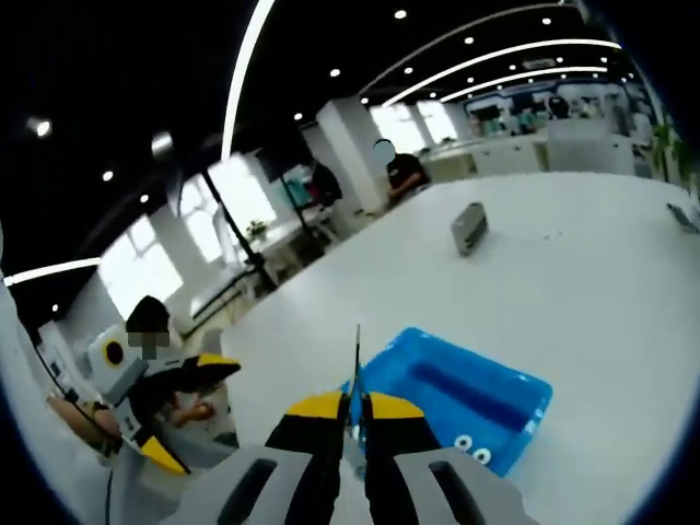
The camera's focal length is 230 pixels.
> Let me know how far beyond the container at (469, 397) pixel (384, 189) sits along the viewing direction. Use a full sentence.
Along the optical axis, pixel (384, 189) lies beyond the container at (469, 397) by 3.55 m.
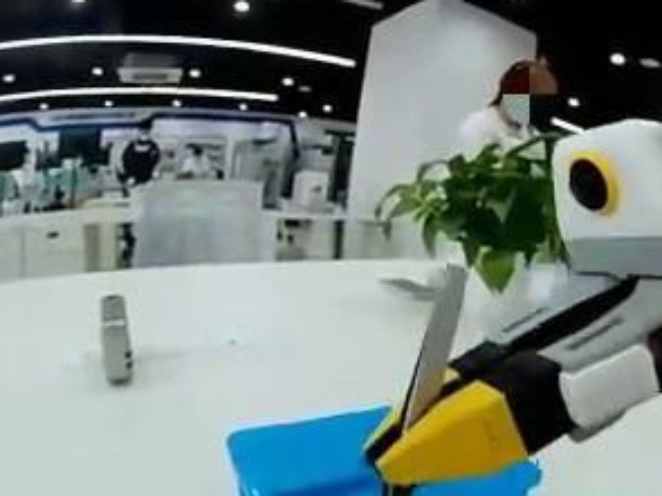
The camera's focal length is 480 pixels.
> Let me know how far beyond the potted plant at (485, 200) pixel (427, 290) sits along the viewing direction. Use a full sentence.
Along the optical axis, pixel (427, 290) lies beyond the potted plant at (485, 200) by 0.24 m.
